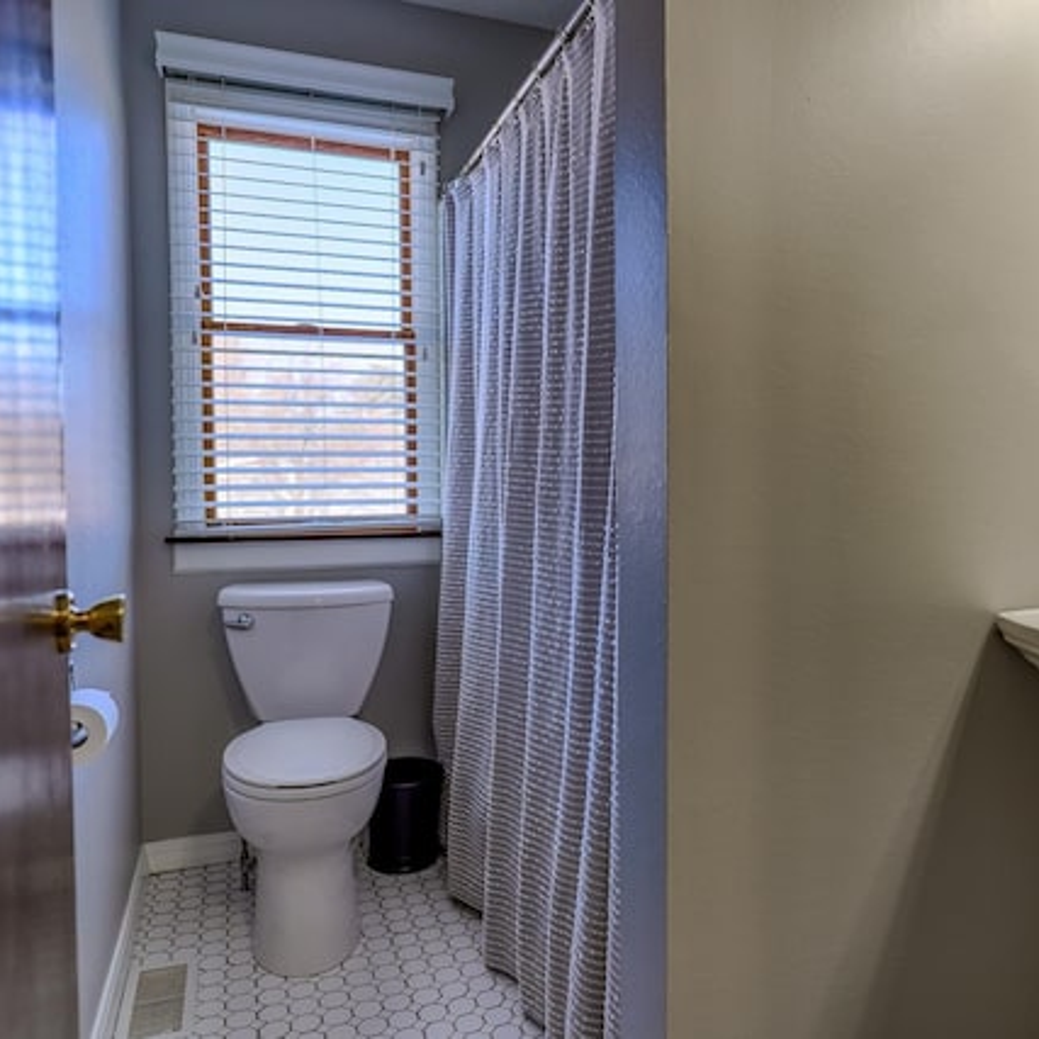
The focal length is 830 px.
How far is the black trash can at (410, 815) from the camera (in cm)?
235.7
